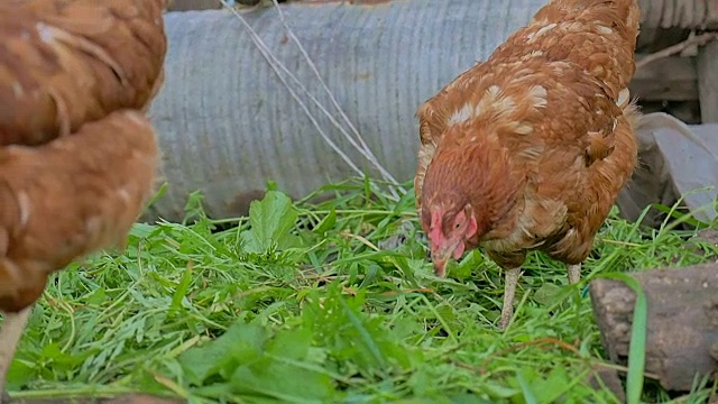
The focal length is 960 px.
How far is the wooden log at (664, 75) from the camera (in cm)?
377.5
